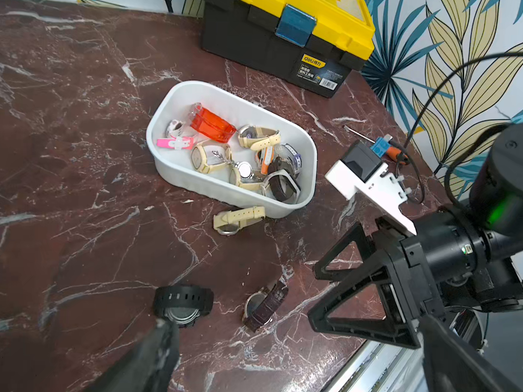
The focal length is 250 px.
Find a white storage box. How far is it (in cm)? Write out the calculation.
Pixel: (235, 110)
Edges: (217, 199), (250, 102)
Apparent size = √((250 - 217)² + (199 - 102)²) = 102 px
Real size ≈ 16.9 cm
Distance from the camera = focal length × real size / apparent size = 250 × 16.9 / 102 = 41.4 cm
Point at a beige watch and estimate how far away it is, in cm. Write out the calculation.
Pixel: (255, 137)
Edges: (238, 135), (279, 142)
Apparent size = √((279 - 238)² + (142 - 135)²) = 42 px
Real size ≈ 7.6 cm
Distance from the camera = focal length × real size / apparent size = 250 × 7.6 / 42 = 45.2 cm
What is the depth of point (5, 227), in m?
0.269
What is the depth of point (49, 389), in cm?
23.1
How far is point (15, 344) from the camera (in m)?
0.235
